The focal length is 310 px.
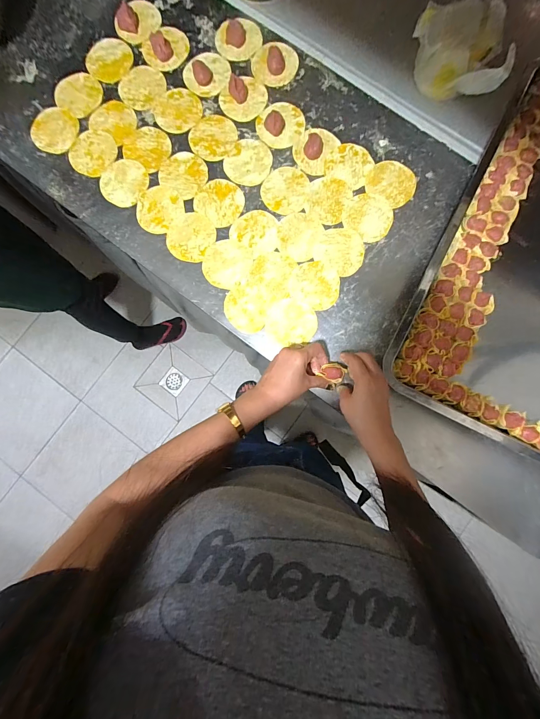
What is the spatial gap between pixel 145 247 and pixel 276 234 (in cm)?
22.2

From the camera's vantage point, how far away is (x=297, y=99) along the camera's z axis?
538 millimetres

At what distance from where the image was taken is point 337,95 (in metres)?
0.54

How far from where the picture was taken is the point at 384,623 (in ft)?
0.52

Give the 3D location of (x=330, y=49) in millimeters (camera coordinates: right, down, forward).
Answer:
(108, -556, 548)

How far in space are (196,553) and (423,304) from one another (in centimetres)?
45.3

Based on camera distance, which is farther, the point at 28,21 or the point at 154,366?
the point at 154,366

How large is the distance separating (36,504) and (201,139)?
1504mm

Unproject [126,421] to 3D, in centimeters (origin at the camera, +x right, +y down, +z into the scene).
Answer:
(-61.3, 26.3, 130.3)

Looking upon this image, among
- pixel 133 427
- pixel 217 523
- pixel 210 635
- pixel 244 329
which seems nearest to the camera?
pixel 210 635

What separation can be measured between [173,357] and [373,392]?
1.07 m

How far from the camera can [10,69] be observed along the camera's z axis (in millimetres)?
536

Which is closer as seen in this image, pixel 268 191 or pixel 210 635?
pixel 210 635

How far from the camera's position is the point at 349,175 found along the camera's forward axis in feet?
1.72

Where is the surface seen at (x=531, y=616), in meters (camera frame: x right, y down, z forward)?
(1.016, 1.001, 1.187)

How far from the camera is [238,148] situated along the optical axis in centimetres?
53.2

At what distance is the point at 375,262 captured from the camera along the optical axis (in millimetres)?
510

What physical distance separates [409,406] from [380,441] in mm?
145

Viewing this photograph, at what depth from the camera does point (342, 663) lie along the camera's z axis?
14.0 cm

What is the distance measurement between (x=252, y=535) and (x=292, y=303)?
1.259 feet

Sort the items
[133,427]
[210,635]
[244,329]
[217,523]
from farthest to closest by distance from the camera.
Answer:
[133,427], [244,329], [217,523], [210,635]

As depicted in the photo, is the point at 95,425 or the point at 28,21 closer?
the point at 28,21

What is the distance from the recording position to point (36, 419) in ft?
4.29
